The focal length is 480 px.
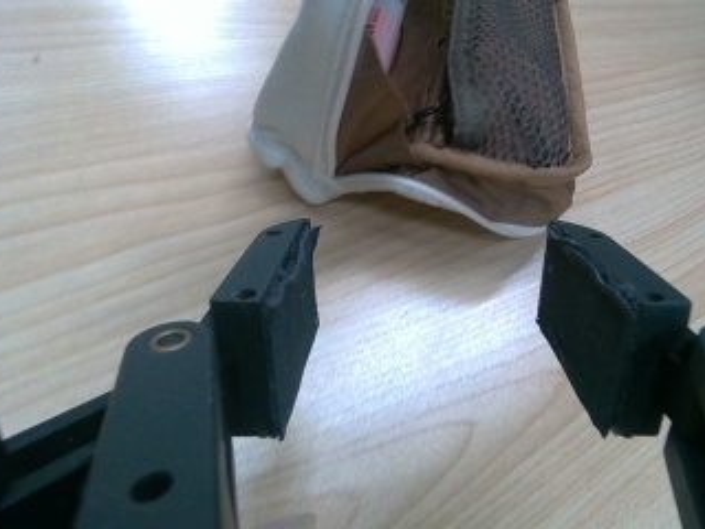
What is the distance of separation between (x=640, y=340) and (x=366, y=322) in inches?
3.66

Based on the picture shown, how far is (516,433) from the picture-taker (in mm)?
139

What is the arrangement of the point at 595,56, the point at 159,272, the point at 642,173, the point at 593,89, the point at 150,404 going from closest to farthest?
the point at 150,404 < the point at 159,272 < the point at 642,173 < the point at 593,89 < the point at 595,56

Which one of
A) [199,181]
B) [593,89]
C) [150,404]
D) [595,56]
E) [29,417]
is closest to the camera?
[150,404]

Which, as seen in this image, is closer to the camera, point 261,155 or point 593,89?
point 261,155

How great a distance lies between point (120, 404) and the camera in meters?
0.064

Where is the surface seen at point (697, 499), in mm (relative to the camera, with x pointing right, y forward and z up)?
(48, 61, -33)

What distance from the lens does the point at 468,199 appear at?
6.14 inches

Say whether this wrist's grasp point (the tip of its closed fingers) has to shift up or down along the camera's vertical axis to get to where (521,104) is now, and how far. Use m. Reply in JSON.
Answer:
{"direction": "up", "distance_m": 0.057}

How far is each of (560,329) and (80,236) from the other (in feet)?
0.482

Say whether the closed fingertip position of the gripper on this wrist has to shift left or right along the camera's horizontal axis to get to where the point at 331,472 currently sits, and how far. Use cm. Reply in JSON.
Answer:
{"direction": "left", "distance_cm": 2.6}

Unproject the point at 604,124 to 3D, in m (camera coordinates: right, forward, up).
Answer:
(0.139, 0.250, 0.077)

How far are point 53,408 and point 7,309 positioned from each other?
0.035 meters

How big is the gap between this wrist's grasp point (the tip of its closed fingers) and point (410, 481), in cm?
6.0

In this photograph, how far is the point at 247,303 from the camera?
0.078 metres

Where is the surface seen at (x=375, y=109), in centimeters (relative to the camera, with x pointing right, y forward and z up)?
(0.7, 14.2, 4.6)

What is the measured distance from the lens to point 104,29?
0.231 meters

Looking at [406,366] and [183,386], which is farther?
[406,366]

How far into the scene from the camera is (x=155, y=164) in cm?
18.5

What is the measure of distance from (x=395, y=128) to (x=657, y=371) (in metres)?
0.102

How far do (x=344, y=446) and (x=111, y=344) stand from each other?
7.2 centimetres

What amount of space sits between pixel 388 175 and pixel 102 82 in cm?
13.6

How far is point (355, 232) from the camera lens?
0.585 feet

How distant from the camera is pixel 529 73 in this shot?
17.3 centimetres

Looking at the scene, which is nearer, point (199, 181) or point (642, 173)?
point (199, 181)

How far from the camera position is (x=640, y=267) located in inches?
3.21

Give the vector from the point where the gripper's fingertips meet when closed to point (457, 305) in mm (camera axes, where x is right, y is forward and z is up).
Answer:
(16, 55, -12)
